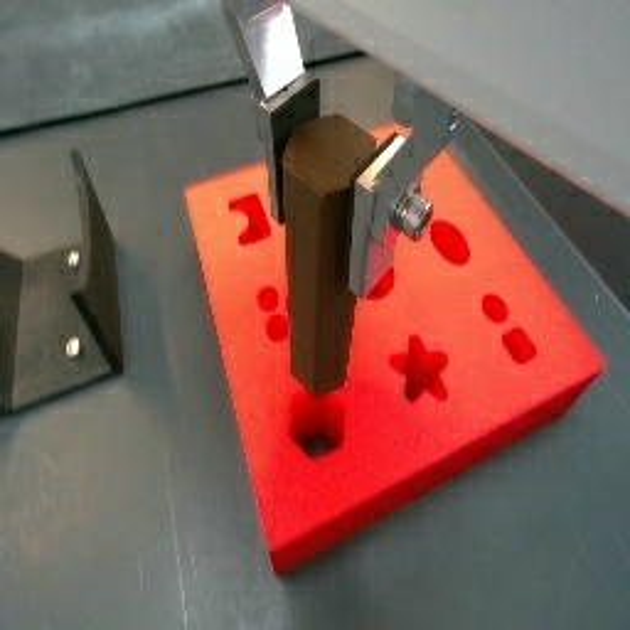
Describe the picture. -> A metal gripper holds a brown hexagonal peg above a red board with variously shaped holes, on a dark grey surface with a black bracket to the left.
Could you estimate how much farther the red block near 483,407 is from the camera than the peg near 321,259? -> Estimated 96 millimeters.
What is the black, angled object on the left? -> It is a bracket fixed down with screws.
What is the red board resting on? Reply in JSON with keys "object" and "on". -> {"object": "red board", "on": "dark grey surface"}
